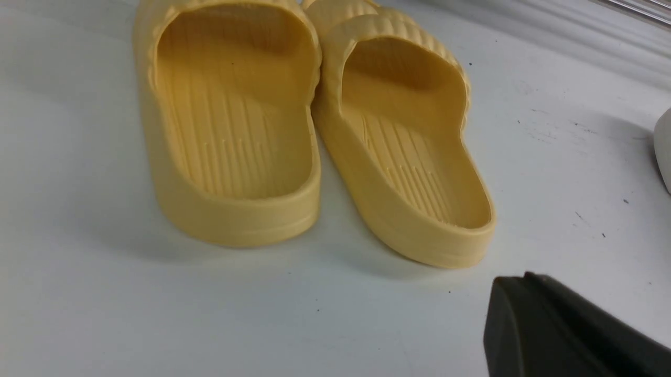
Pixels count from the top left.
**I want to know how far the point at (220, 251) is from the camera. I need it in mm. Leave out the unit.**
225

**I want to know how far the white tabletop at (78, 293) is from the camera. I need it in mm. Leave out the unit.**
192

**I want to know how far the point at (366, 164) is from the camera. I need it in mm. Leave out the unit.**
257

